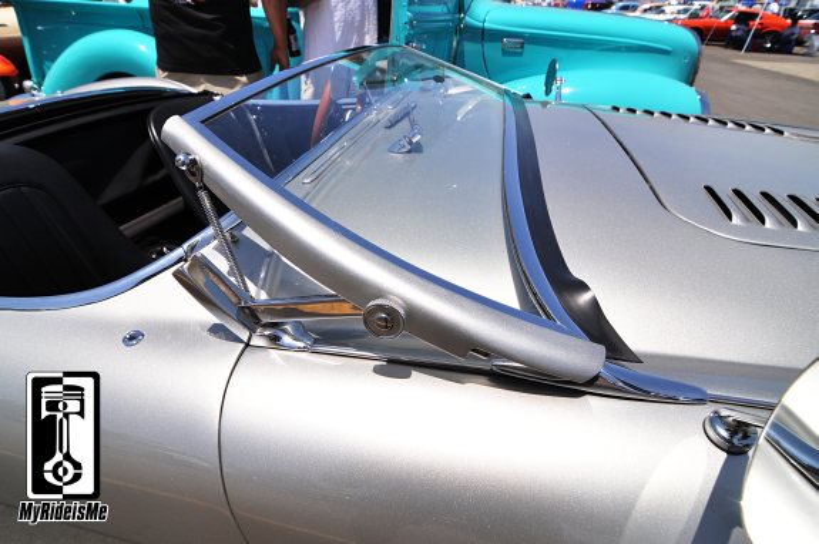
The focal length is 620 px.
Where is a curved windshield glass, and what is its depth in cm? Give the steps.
Position in the image: (390, 158)
Opposite edges: (262, 90), (504, 224)
Size in the image = √((504 - 262)² + (224 - 90)²) = 277 px
True size ≈ 52.9 cm
Depth = focal length × true size / size in the image = 620 × 52.9 / 277 = 118.4 cm
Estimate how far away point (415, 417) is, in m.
0.749
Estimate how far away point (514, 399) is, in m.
0.748
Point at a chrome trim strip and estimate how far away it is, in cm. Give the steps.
Position in the image: (523, 231)
Opposite edges: (506, 97), (569, 333)
Size in the image = √((569 - 506)² + (333 - 97)²) = 244 px
True size ≈ 35.2 cm
Depth = focal length × true size / size in the image = 620 × 35.2 / 244 = 89.4 cm
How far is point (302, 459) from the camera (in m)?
0.758
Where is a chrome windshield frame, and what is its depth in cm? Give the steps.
Position in the image: (376, 264)
Opposite edges: (167, 127), (586, 379)
Size in the image = √((586 - 167)² + (379 - 127)²) = 489 px
True size ≈ 55.5 cm
Depth = focal length × true size / size in the image = 620 × 55.5 / 489 = 70.4 cm
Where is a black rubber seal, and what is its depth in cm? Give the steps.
Position in the image: (550, 247)
Opposite edges: (507, 93), (610, 358)
Size in the image = √((610 - 507)² + (358 - 93)²) = 284 px
True size ≈ 39.8 cm
Depth = focal length × true size / size in the image = 620 × 39.8 / 284 = 86.9 cm
